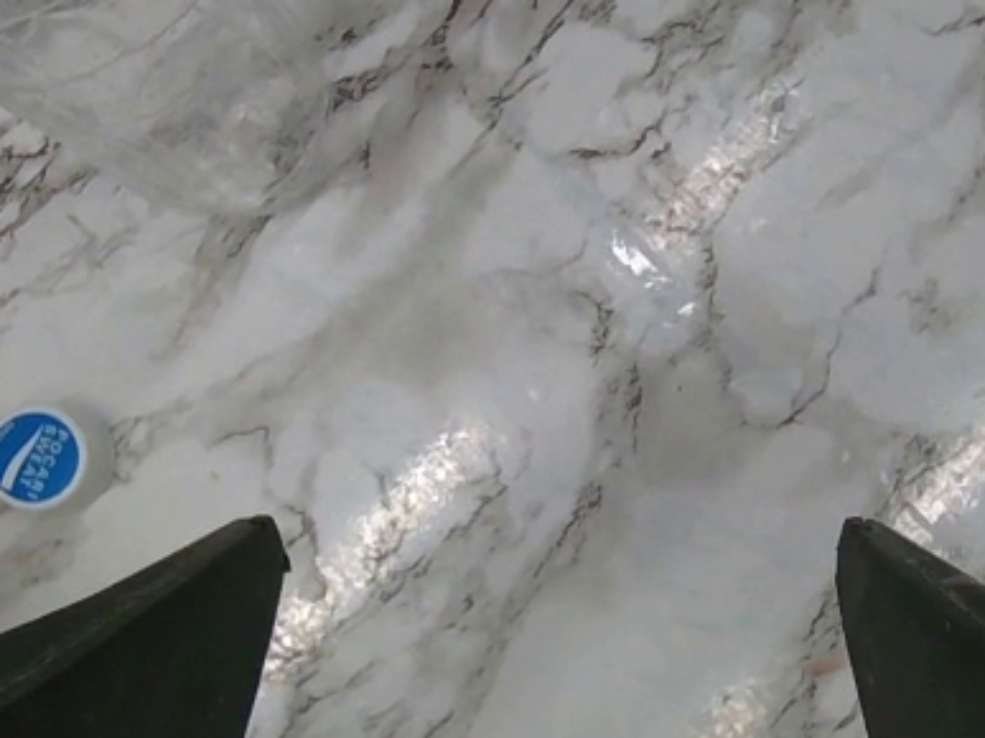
<question>Is the blue-and-white bottle cap @ (49, 449) right of the gripper or left of it?</question>
<answer>Left.</answer>
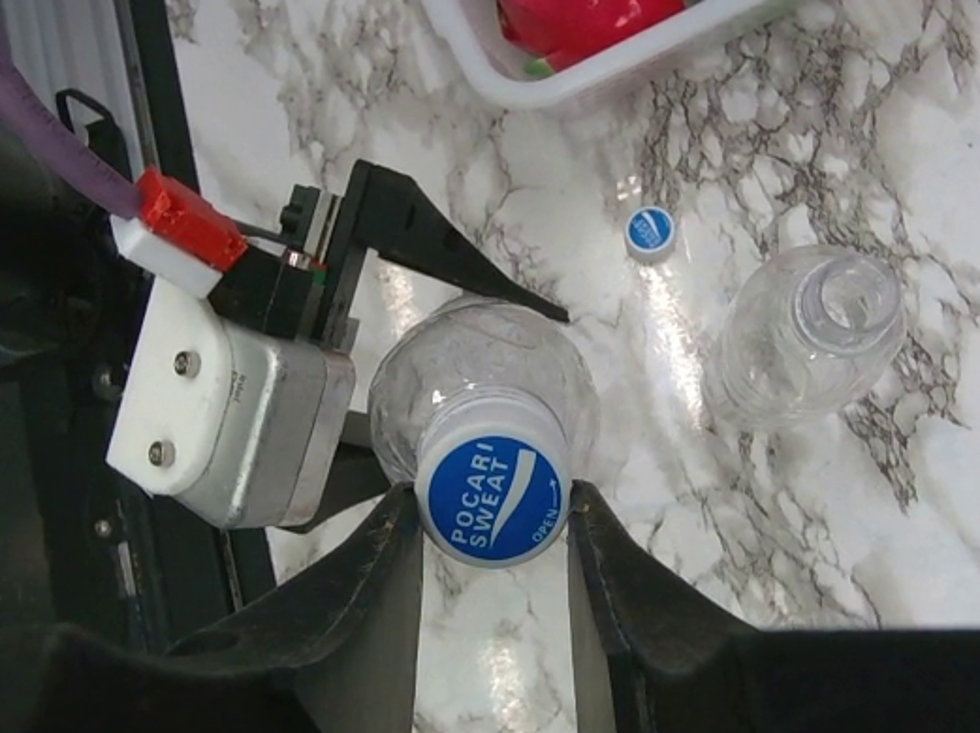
<question>Is the bottle @ (813, 326) right of the gripper or left of it?</question>
<answer>Right.</answer>
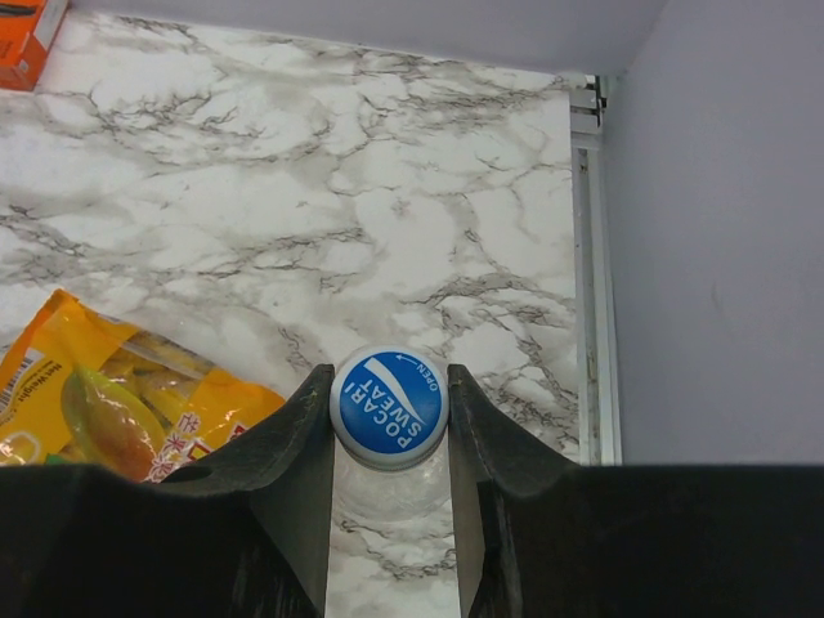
<question>Is the yellow snack bag @ (98, 389) right of the gripper or left of it?</question>
<answer>Left.</answer>
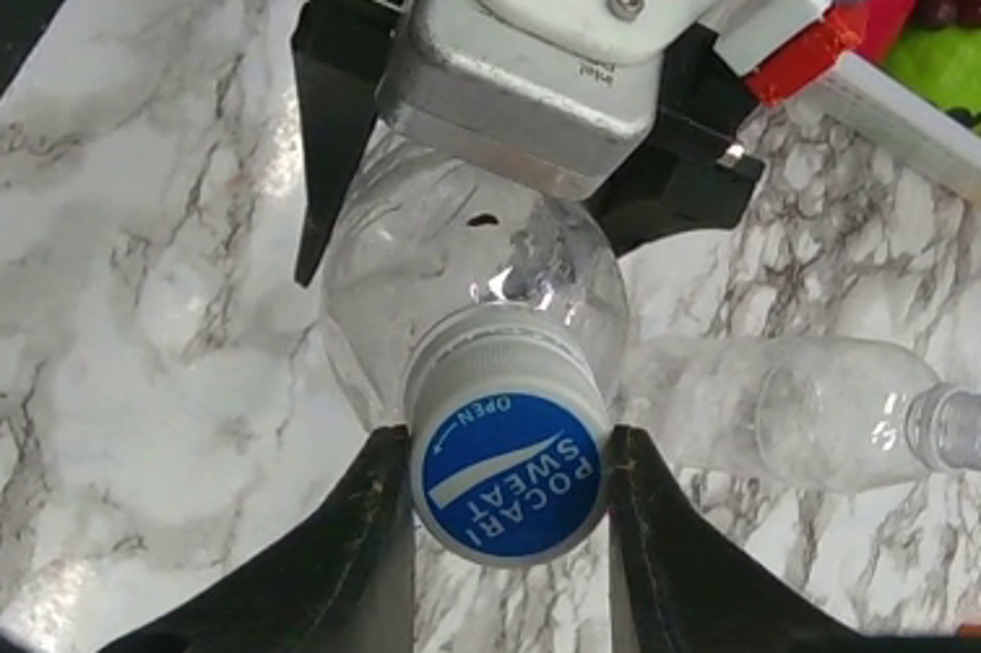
<question>Is the bottle @ (805, 412) right of the gripper or left of it?</question>
<answer>Right.</answer>
